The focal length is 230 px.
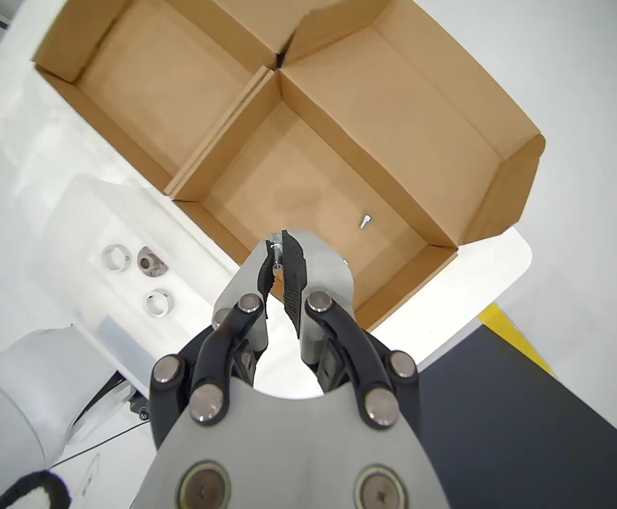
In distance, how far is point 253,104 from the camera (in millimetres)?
293

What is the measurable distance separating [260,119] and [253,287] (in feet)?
1.016

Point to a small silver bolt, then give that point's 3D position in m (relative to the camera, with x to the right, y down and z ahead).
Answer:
[364, 221], at (0.100, -0.035, 0.335)

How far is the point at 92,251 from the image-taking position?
0.412 m

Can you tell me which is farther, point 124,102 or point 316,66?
point 124,102

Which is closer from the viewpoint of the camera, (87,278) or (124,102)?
(124,102)

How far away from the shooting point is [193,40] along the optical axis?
1.103 ft

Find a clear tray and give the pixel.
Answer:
(73, 203)

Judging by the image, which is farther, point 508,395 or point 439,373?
point 439,373

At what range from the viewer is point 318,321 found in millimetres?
82

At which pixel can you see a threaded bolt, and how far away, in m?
(275, 252), 0.126 m

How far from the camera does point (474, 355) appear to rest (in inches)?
36.00

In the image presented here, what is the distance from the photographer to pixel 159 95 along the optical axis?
35.4cm

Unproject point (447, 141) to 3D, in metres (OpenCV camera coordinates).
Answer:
(0.217, -0.148, 0.315)

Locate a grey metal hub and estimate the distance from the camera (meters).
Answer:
[150,261], 0.376 meters

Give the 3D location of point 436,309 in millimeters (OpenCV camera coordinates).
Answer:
(224, 101, 353)

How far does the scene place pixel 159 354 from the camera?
43.1 cm

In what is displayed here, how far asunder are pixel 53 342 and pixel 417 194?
0.690 metres

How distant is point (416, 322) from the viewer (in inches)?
14.15

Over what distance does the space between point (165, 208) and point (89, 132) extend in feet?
0.621

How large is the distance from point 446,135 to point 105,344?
1.949ft
